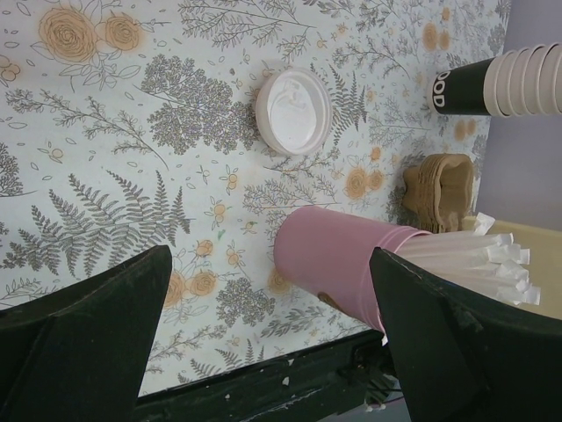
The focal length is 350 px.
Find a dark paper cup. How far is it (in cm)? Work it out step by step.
Location: (455, 92)
Edges: (461, 67), (461, 114)
Span in pixels = 114 − 67 = 47 px
Actual span ≈ 6.8 cm
Depth = focal length × actual span / span in pixels = 350 × 6.8 / 47 = 50.6 cm
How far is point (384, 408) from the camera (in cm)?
62.3
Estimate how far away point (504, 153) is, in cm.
70.0
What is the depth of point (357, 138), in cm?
47.3
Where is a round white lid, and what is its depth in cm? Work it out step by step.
Location: (293, 105)
Edges: (293, 69), (293, 154)
Span in pixels = 154 − 69 = 85 px
Actual span ≈ 9.0 cm
Depth = focal length × actual span / span in pixels = 350 × 9.0 / 85 = 37.1 cm
